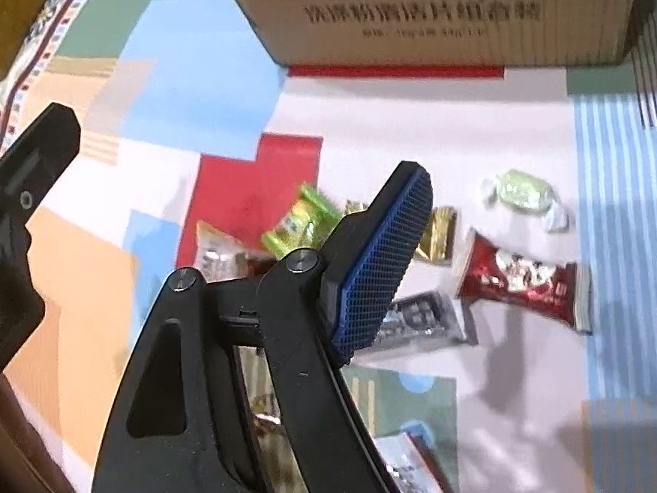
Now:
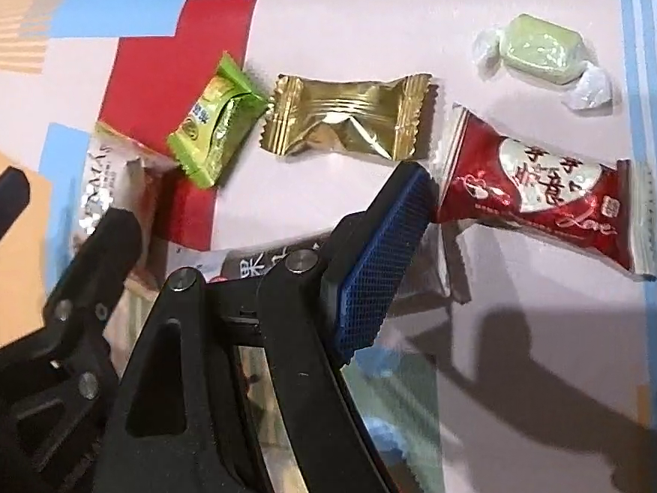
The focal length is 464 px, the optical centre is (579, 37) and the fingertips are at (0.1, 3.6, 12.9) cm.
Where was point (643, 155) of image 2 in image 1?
[588, 262]
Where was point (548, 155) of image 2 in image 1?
[525, 259]
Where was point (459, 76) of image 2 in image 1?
[471, 208]
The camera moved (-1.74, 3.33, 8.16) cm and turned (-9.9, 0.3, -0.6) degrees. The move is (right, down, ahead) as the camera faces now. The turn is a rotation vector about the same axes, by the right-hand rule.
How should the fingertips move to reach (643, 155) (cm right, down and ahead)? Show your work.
Match in image 1: (588, 262)
Lens distortion: noticeable, but triangulation still works here
Corrected for the turn = (588, 262) rotated by (9.9, -0.3, 0.6) degrees = (583, 170)
Parallax in x = 583 - 643 = -60 px
Pixels from centre = 583 - 579 = 4 px
Depth = (focal length · move right - pixels from centre · move ahead) / parallax = (464 · (-1.74) - 4 · 8.16) / (-60) = (-807.36 - 32.64) / (-60) = -840 / (-60) = 14.0 cm
Right of the camera ≈ 2.0 cm
Down from the camera ≈ 3.7 cm
Offset = (right, down, depth) - fingertips = (2.0, 3.7, 14.0) - (0.1, 3.6, 12.9) = (1.9, 0.1, 1.1) cm
If I closed now, would that point be between the fingertips? maybe
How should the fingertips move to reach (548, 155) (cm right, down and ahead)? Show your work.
Match in image 1: (525, 259)
Lens distortion: too large to triangulate
Depth by eye ≈ 11.9 cm
Right of the camera = (x - centre x) · depth / focal length = (548 - 579) · 11.9 / 464 = -0.8 cm
Down from the camera = (y - centre y) · depth / focal length = (155 - 37) · 11.9 / 464 = 3.0 cm
Offset = (right, down, depth) - fingertips = (-0.8, 3.0, 11.9) - (0.1, 3.6, 12.9) = (-0.9, -0.6, -1.0) cm
If I closed now, would that point be between the fingertips? yes
